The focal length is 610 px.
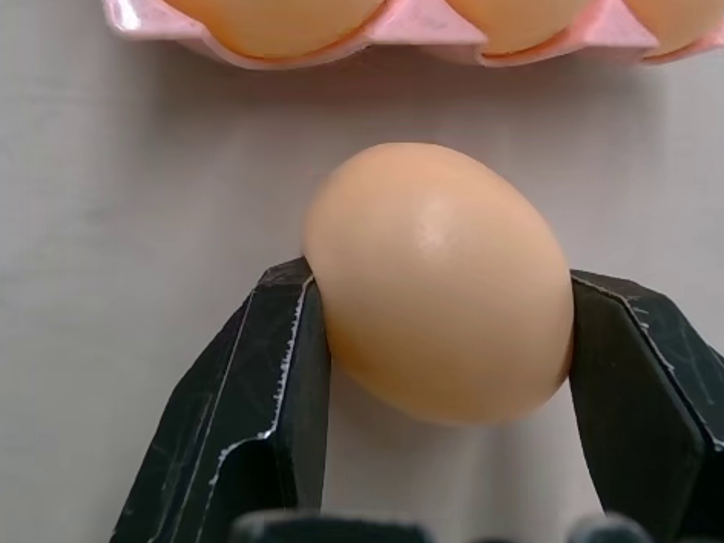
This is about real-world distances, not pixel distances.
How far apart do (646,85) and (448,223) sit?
0.104 m

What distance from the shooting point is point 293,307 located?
0.082 metres

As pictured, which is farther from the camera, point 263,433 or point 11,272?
point 11,272

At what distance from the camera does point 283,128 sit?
0.111 metres

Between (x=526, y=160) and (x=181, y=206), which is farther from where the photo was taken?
(x=526, y=160)

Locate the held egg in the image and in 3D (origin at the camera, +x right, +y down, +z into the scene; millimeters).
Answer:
(440,281), at (11, 1, 82)

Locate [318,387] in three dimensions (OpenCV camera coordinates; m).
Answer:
(-0.006, 0.016, 0.084)

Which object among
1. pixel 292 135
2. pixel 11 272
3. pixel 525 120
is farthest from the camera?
pixel 525 120

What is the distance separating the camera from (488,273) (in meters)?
0.083

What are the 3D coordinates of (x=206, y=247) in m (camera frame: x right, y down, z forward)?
(-0.025, -0.004, 0.100)

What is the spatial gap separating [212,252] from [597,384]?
0.206 ft

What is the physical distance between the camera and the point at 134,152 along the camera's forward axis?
0.331ft

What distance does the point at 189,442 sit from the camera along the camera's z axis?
64 millimetres

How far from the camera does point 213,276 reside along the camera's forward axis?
9.9 centimetres

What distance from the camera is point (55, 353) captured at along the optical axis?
0.295 feet

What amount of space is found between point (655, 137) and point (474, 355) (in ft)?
0.335

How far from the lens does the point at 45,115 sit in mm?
97
